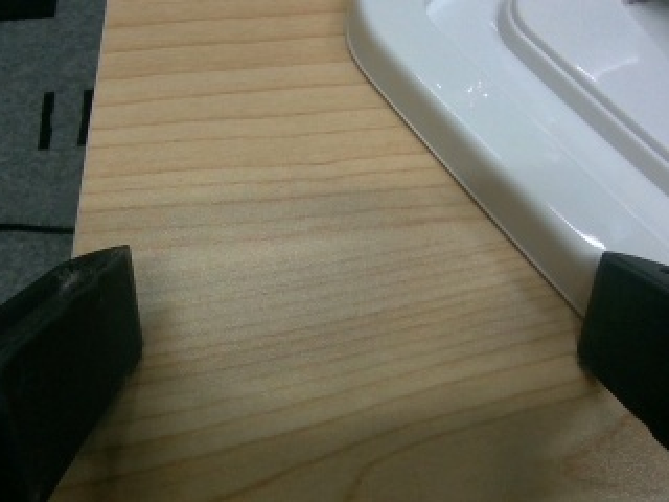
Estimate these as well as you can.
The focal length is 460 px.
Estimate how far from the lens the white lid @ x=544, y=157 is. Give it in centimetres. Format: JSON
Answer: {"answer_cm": 10.7}
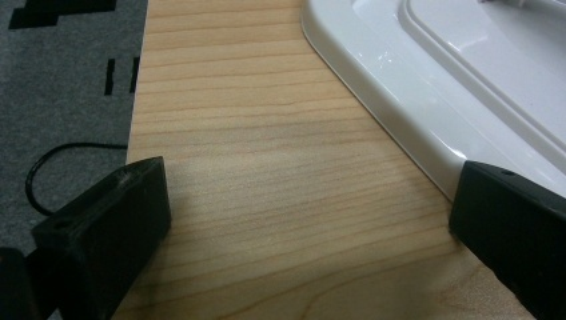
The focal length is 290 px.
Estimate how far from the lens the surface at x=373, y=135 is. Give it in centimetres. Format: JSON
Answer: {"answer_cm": 11.3}
